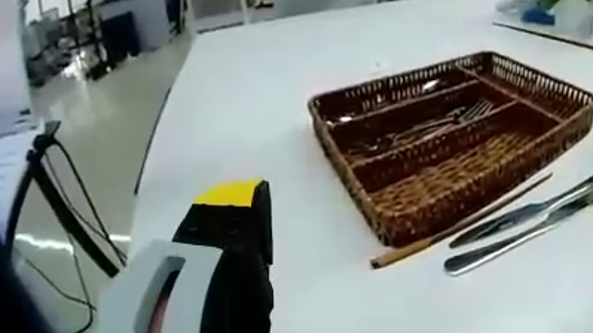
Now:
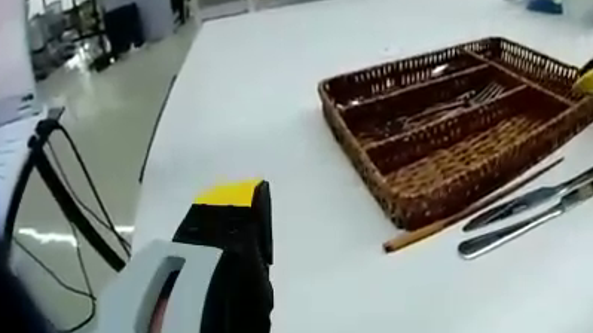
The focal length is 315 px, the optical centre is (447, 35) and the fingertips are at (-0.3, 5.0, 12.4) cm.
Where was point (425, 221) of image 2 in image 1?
[411, 239]
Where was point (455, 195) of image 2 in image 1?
[440, 214]
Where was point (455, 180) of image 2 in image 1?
[440, 199]
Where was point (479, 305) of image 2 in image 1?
[464, 320]
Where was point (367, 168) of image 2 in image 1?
[354, 186]
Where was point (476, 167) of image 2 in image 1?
[461, 186]
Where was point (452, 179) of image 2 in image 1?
[438, 197]
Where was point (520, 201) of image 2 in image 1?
[507, 218]
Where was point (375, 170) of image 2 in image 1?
[361, 188]
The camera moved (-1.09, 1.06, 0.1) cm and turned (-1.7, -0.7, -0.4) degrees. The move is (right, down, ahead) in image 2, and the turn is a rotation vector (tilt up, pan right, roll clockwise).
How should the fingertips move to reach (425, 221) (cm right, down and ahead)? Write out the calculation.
In image 1: (411, 239)
Lens distortion: too large to triangulate
Estimated depth ≈ 25.4 cm
Right of the camera ≈ -1.9 cm
Down from the camera ≈ 17.2 cm
Offset = (right, down, depth) - fingertips = (-1.9, 17.2, 25.4) - (-0.3, 5.0, 12.4) = (-1.6, 12.2, 13.0) cm
Between the fingers? no
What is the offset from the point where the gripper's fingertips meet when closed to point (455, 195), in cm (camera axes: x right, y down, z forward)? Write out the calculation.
In image 1: (440, 214)
Lens distortion: too large to triangulate
Estimated depth ≈ 26.5 cm
Right of the camera ≈ 0.8 cm
Down from the camera ≈ 14.8 cm
Offset = (right, down, depth) - fingertips = (0.8, 14.8, 26.5) - (-0.3, 5.0, 12.4) = (1.1, 9.8, 14.1) cm
Between the fingers? no
